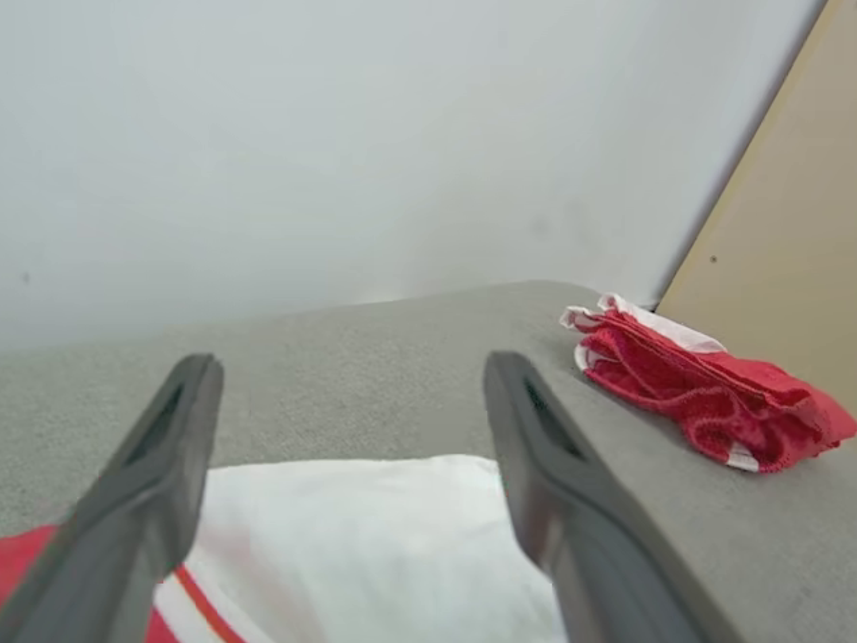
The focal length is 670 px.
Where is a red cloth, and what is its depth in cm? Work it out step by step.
Pixel: (741, 404)
Edges: (696, 450), (730, 355)
Span in pixels = sqrt((730 - 696)^2 + (450 - 355)^2) = 101 px
Physical span ≈ 6.7 cm
Distance = focal length * physical span / span in pixels = 670 * 6.7 / 101 = 44.4 cm
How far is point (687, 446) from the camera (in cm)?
43.3
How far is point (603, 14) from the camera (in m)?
0.77
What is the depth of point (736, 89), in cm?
98.8
